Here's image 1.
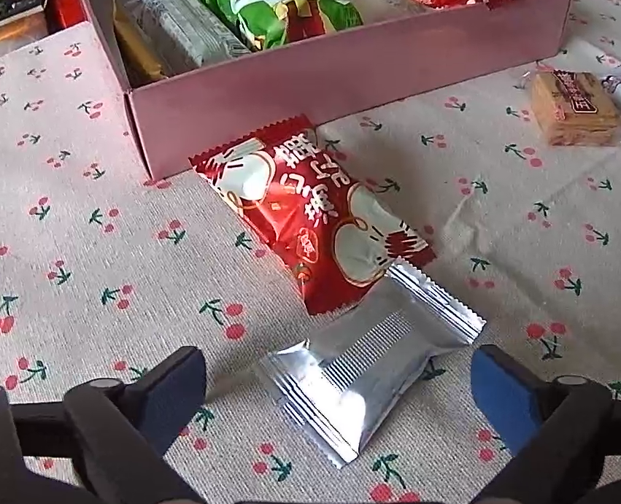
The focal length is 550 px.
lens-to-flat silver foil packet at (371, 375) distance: 15.1 cm
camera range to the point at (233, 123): 21.9 cm
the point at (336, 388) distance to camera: 15.1 cm
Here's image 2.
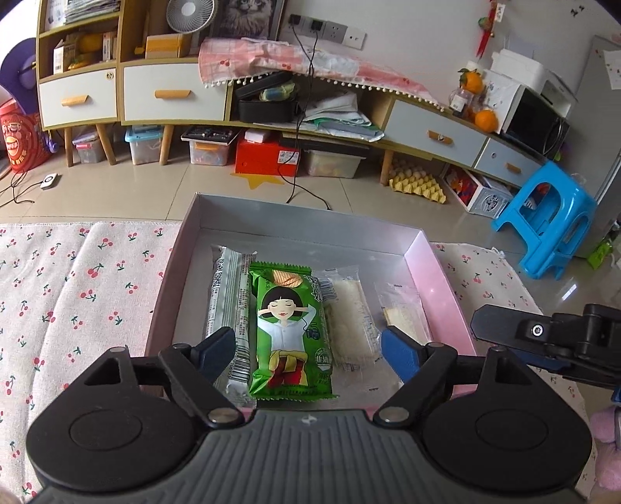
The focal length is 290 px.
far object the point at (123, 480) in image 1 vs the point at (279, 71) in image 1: the point at (279, 71) in image 1
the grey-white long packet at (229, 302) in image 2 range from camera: 20.1 cm
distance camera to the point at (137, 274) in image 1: 19.1 cm
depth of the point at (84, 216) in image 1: 21.1 cm
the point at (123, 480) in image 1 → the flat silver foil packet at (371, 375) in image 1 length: 9.4 cm
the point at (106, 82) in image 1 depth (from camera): 28.0 cm
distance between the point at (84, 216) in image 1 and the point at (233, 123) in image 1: 7.3 cm
